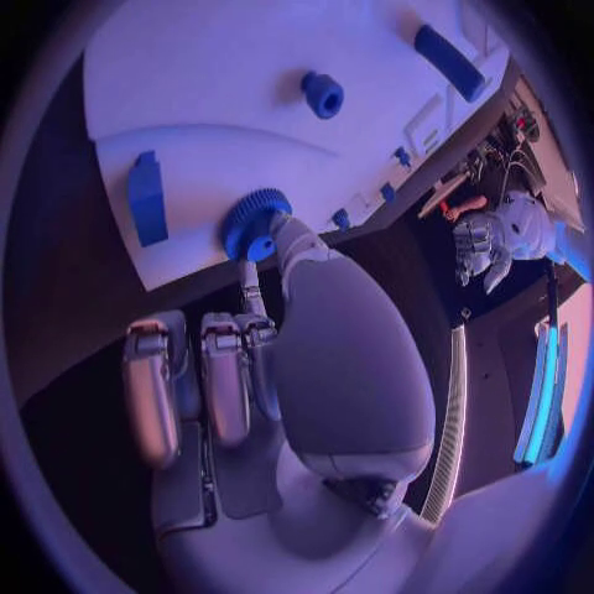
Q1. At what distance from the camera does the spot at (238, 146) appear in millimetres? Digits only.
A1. 61

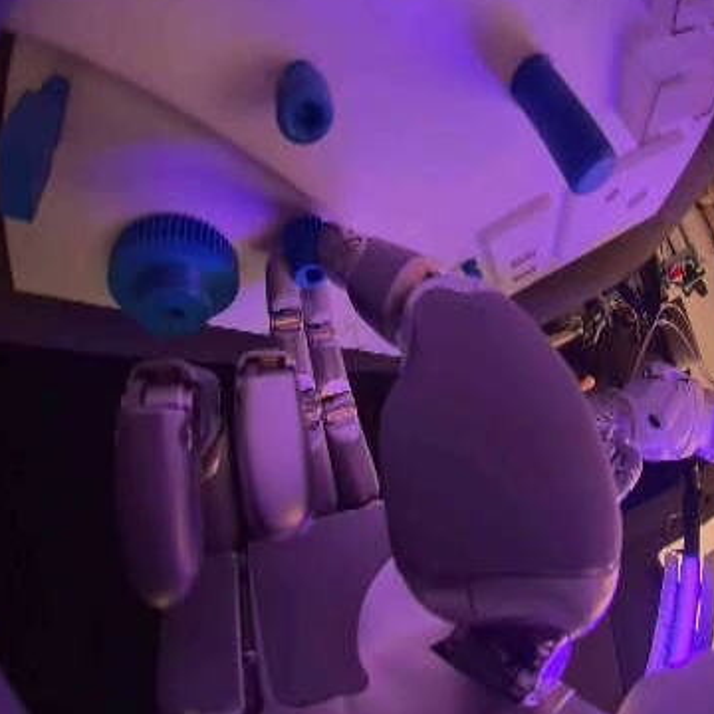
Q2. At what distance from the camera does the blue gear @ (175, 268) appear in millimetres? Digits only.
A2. 92

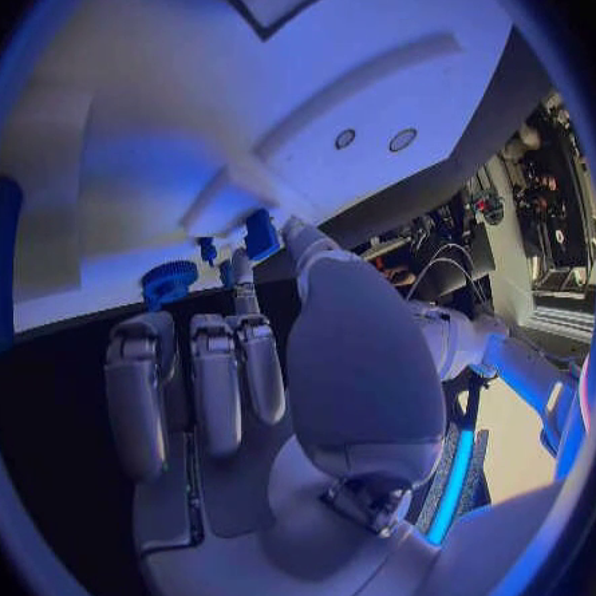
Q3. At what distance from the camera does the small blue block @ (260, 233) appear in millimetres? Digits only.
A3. 124

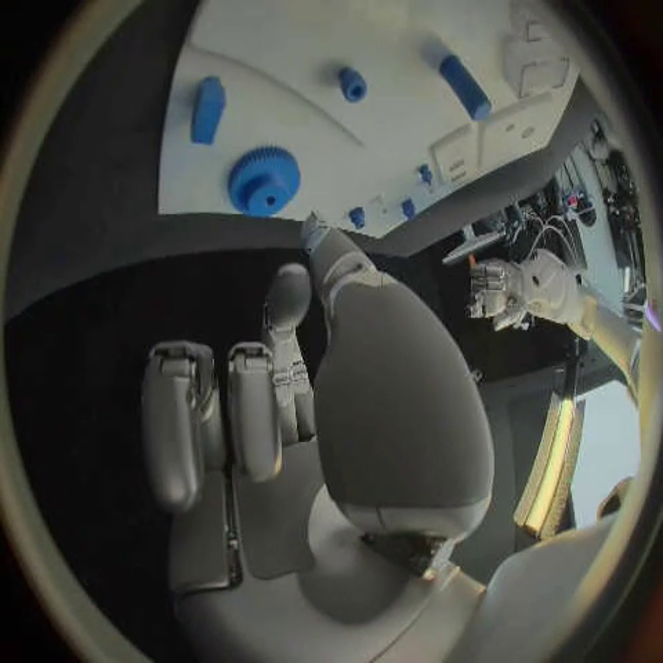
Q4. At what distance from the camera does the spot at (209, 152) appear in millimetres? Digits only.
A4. 85

